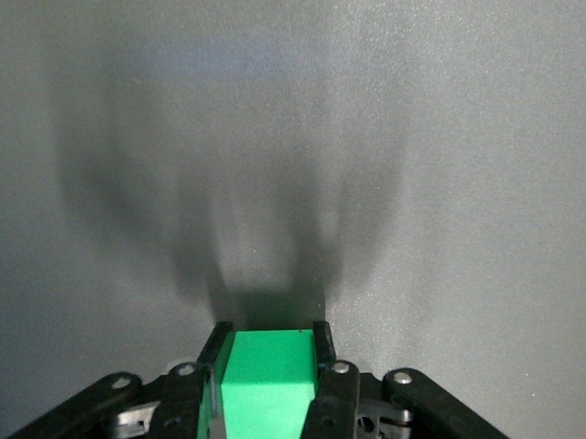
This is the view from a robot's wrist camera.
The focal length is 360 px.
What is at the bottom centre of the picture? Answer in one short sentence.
It is a bright green block held between the gripper's black fingers.
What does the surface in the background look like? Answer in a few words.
A plain, smooth grey surface.
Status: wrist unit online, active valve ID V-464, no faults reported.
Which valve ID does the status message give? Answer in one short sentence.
The active valve ID is V-464.
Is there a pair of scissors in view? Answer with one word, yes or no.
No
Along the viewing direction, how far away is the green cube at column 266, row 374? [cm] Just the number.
12.8
